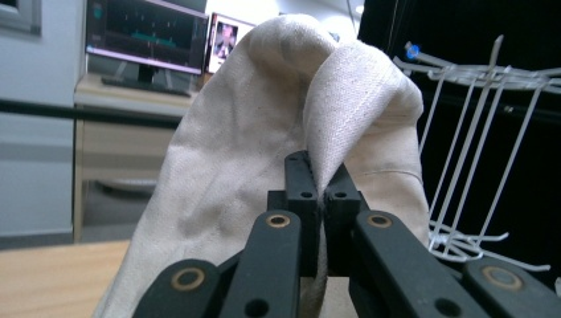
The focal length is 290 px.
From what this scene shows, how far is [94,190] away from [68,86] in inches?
26.83

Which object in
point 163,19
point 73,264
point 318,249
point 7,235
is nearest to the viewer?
point 318,249

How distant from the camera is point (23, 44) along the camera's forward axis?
1.294m

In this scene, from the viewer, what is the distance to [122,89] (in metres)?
1.395

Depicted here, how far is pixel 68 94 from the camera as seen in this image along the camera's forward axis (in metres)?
1.418

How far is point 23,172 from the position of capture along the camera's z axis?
48.69 inches

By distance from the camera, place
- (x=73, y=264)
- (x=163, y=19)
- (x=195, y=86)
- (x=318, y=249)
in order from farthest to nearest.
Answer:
(x=195, y=86) → (x=163, y=19) → (x=73, y=264) → (x=318, y=249)

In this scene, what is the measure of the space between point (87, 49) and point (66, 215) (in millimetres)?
848

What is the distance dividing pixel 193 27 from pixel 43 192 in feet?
3.821

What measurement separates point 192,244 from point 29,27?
1.708 metres

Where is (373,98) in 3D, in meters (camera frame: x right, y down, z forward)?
(0.033, -0.022, 0.103)

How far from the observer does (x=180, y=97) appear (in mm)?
1547

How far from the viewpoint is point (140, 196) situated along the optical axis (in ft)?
6.051

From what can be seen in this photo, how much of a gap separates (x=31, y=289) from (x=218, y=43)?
1670 millimetres

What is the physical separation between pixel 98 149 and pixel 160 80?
0.738 meters

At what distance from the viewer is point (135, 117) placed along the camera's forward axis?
3.526 feet

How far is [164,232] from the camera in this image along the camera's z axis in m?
0.145

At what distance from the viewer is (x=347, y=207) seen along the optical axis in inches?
3.15

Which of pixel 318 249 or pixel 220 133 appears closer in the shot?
pixel 318 249

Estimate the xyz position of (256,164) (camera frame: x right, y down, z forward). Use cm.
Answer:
(-1.4, 0.3, 16.1)

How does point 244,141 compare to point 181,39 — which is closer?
point 244,141

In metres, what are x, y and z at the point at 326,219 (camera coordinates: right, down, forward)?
(0.013, 0.017, 0.083)
